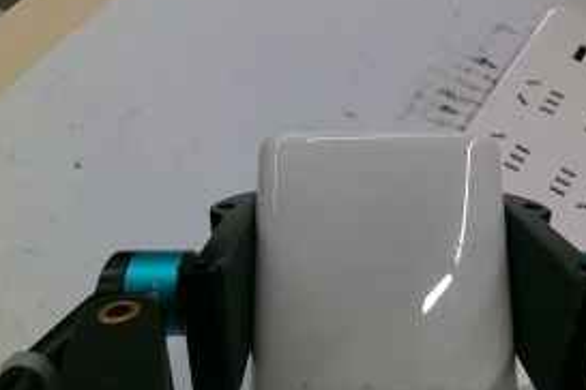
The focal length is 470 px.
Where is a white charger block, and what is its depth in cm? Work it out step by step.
Location: (385, 322)
Edge pixels: (258, 268), (507, 268)
Size in pixels = 507 - 258 = 249 px
Physical size ≈ 4.9 cm
Distance from the camera = focal length · physical size / size in pixels = 470 · 4.9 / 249 = 9.2 cm
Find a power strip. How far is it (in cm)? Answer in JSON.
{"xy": [574, 114], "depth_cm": 24.8}
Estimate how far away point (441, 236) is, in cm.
9.0
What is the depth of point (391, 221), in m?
0.091
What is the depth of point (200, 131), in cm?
29.7
